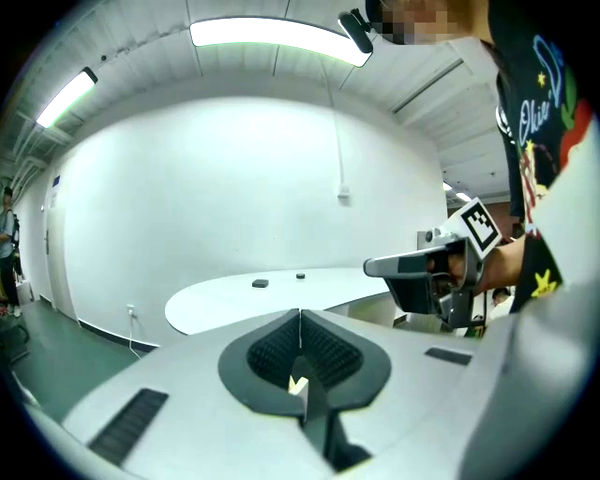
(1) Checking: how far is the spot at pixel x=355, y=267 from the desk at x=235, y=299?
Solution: ~0.930 metres
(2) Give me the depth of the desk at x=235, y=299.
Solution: The camera is 0.500 metres from the desk at x=235, y=299.
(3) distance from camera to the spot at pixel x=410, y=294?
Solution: I'd estimate 0.170 metres.
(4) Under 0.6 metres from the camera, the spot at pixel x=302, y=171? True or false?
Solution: False
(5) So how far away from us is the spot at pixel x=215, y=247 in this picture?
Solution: Roughly 0.854 metres from the viewpoint.
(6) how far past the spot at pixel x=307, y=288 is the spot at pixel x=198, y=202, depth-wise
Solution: by 0.183 metres
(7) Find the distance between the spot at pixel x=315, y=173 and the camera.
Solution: 1.005 metres, roughly.
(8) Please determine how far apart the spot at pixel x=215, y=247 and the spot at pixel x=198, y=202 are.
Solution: About 0.329 metres.
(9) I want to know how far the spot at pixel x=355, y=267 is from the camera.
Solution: About 1.099 metres from the camera.
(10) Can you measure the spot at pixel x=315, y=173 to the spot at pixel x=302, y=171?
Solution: approx 0.103 metres
